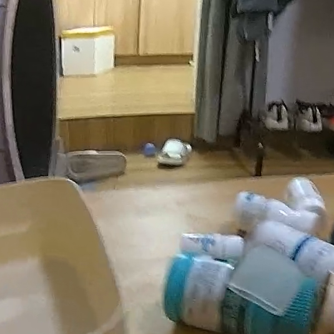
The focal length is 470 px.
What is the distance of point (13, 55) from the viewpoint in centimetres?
166.0

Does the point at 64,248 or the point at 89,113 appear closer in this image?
the point at 64,248

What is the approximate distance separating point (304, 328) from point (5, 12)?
38.50 inches

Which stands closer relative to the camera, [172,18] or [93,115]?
[93,115]

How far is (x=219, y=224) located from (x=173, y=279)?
15.7 cm

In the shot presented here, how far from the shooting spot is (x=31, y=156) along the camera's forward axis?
1.66 metres

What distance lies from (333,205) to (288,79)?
69.46 inches

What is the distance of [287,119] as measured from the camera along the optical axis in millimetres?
1928

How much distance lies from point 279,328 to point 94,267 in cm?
13.4

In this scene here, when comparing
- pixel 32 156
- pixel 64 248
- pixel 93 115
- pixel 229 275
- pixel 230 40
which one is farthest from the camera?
pixel 93 115

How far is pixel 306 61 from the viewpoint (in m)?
2.10

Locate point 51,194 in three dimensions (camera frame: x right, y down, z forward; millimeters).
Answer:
(-91, 19, 358)

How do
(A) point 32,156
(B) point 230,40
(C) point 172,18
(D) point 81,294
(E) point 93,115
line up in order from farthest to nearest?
1. (C) point 172,18
2. (E) point 93,115
3. (B) point 230,40
4. (A) point 32,156
5. (D) point 81,294

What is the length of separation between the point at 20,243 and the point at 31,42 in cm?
142.9

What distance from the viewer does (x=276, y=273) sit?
0.25 m

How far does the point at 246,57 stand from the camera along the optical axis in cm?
194.4

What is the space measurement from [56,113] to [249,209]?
1.47 meters

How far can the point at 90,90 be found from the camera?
9.123 ft

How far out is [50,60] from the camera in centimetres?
167.9

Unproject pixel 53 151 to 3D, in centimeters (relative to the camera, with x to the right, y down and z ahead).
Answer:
(-42.2, -6.7, 169.2)

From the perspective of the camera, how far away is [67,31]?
334.4 centimetres

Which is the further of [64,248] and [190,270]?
[64,248]

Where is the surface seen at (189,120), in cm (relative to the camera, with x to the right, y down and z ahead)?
(10.1, -22.1, 221.0)
